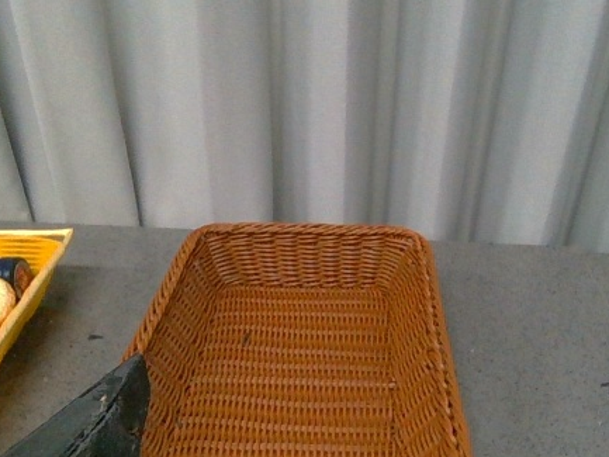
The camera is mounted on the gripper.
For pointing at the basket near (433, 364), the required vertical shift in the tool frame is down.
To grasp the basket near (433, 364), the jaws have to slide right.
